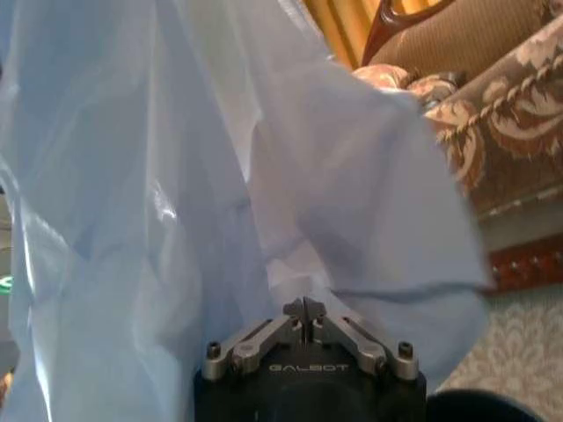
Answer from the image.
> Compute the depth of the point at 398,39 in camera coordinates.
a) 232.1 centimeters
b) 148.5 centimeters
b
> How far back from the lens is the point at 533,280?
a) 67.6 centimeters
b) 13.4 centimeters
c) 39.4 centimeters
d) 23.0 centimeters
a
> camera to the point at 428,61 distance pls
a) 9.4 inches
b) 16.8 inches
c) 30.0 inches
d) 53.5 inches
d
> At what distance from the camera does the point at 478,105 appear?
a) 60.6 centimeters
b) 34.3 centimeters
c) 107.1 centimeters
a
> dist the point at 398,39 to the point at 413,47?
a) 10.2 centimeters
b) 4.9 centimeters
a
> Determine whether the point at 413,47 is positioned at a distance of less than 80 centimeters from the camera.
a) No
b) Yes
a
